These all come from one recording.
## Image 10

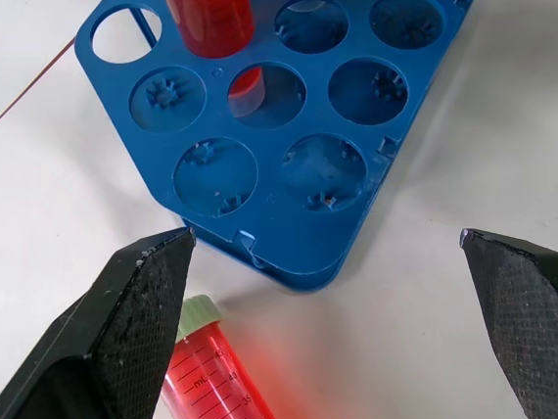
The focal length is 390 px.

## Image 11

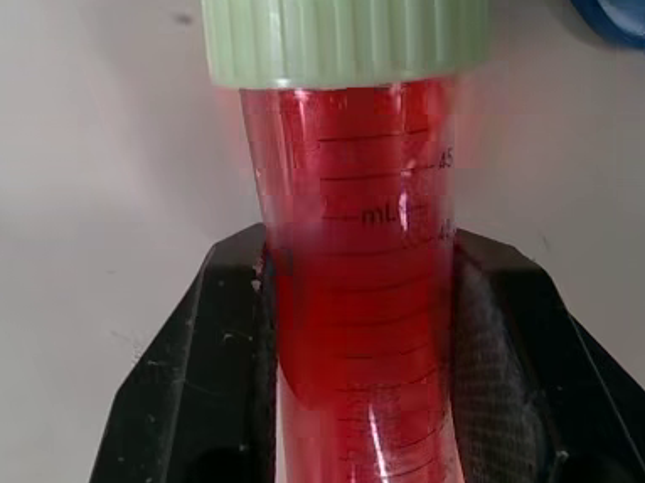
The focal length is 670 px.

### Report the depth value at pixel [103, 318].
About 10.6 centimeters.

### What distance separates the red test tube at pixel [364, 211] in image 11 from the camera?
About 8.3 centimeters.

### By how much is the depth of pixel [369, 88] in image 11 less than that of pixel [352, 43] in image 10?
5.8 centimeters.

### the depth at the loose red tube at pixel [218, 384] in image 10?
About 12.6 centimeters.

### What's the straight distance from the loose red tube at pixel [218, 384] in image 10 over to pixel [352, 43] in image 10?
About 12.6 centimeters.

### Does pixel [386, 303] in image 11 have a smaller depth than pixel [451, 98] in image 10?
Yes.

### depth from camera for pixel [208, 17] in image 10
About 12.2 centimeters.

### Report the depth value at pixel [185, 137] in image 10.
About 13.0 centimeters.

